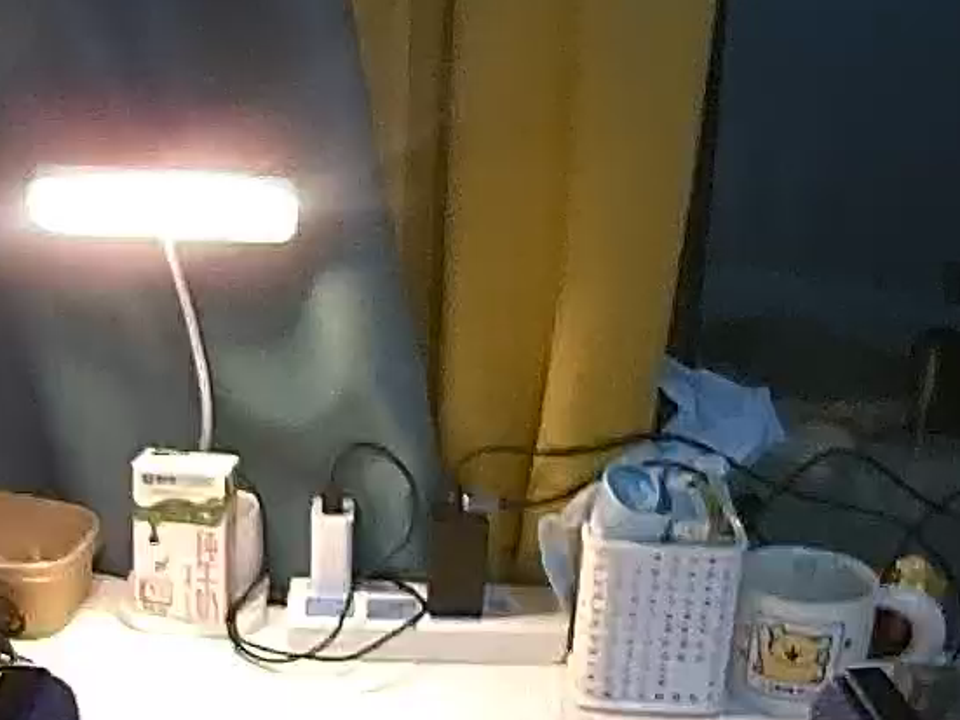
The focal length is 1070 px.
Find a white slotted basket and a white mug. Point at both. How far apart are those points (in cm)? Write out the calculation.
White slotted basket: pixel (652, 621), depth ≈ 63.1 cm
White mug: pixel (807, 605), depth ≈ 62.5 cm
Difference across the image ≈ 9.8 cm
Depth difference = 63.1 − 62.5 = 0.6 cm
Straight-line distance = √(difference across the image² + depth difference²) = √(9.8² + 0.6²) = 9.8 cm
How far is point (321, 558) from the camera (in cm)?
72.8
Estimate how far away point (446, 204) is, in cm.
67.5
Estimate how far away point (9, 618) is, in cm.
65.2
